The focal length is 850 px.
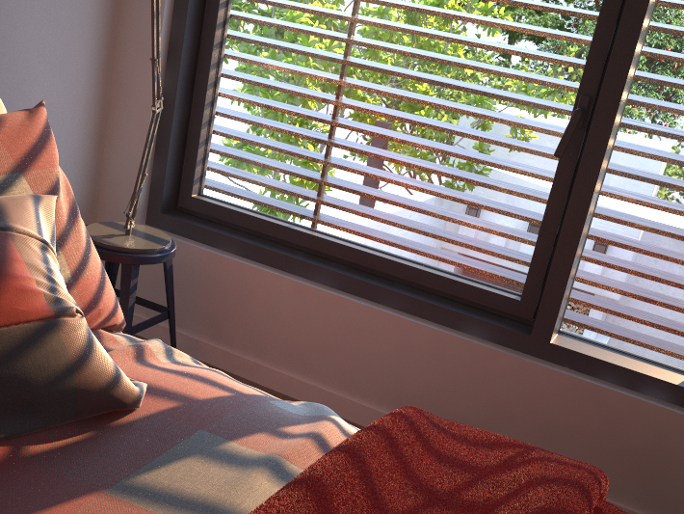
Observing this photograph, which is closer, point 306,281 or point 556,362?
point 556,362

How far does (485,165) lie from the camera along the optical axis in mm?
2738

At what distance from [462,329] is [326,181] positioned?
707mm

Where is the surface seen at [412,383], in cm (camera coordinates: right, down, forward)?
(23, 41, 279)

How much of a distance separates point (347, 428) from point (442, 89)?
1.35 m

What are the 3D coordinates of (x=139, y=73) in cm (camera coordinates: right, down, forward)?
(-72, -65, 302)

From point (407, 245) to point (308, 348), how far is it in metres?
0.49

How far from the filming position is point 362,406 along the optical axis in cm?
287

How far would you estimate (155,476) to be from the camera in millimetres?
1414

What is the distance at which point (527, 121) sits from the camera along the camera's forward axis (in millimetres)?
2657

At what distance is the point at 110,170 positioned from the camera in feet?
10.3

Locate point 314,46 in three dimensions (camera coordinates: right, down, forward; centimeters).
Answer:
(-9, -71, 291)

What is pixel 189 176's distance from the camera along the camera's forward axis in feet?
10.4

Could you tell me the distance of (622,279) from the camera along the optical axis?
262 centimetres

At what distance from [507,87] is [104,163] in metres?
1.49

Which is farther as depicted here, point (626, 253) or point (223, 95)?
point (223, 95)

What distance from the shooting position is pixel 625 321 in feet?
8.67

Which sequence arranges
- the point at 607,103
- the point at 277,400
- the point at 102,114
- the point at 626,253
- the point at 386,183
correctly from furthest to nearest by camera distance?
1. the point at 102,114
2. the point at 386,183
3. the point at 626,253
4. the point at 607,103
5. the point at 277,400

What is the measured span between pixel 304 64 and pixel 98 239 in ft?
3.03

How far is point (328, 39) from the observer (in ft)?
9.46

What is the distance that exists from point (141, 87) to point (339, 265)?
3.12ft

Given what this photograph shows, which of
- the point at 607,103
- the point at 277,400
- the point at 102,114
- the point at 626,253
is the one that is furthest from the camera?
the point at 102,114

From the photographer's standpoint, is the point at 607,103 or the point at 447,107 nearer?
the point at 607,103
